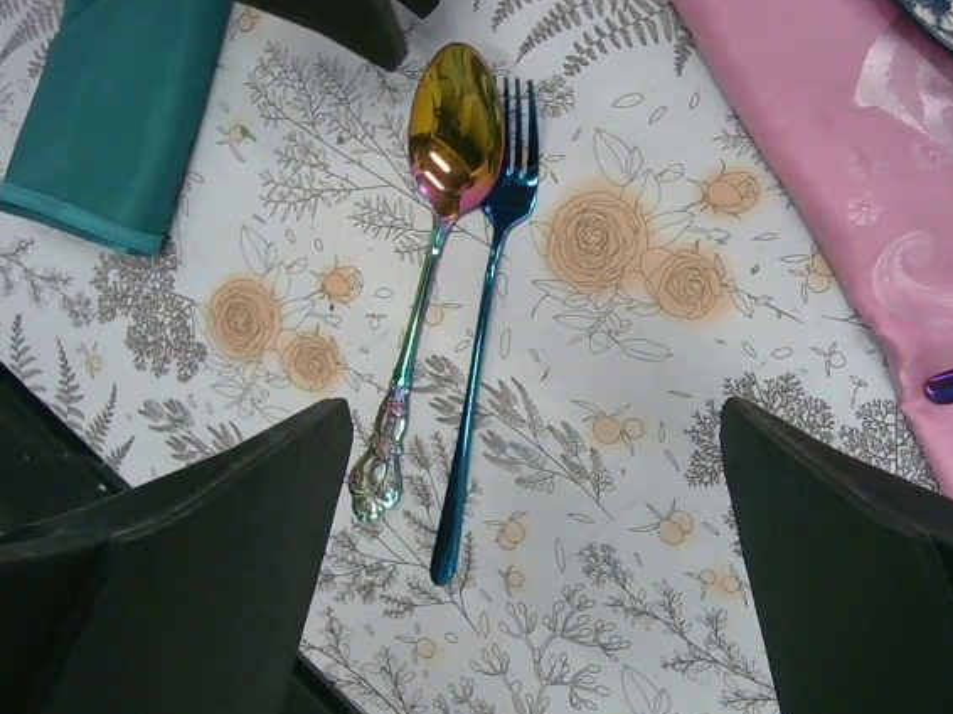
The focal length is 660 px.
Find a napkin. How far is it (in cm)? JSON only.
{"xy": [110, 128], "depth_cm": 30.3}
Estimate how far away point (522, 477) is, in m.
0.28
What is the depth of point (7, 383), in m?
0.35
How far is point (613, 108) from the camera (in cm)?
26.7
